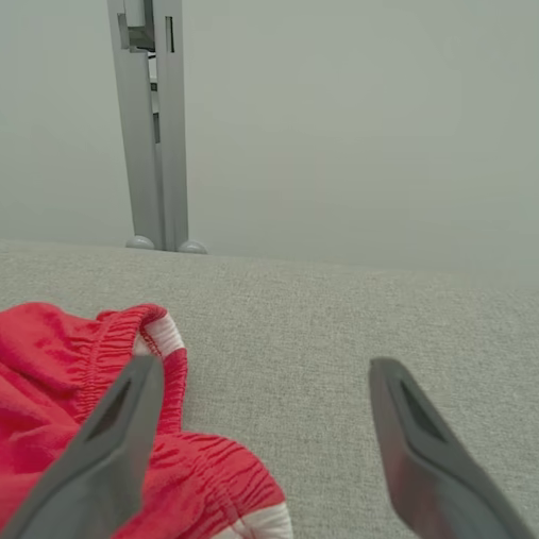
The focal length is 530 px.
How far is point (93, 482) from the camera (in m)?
0.075
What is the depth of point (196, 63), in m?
0.579
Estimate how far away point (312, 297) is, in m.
0.342
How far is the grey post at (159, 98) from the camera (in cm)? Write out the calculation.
True size ≈ 7.6 cm
Endpoints: (119, 100), (184, 98)
Size in pixels = √((184 - 119)² + (100 - 98)²) = 65 px
Distance from the camera = focal length × true size / size in pixels = 530 × 7.6 / 65 = 62.0 cm
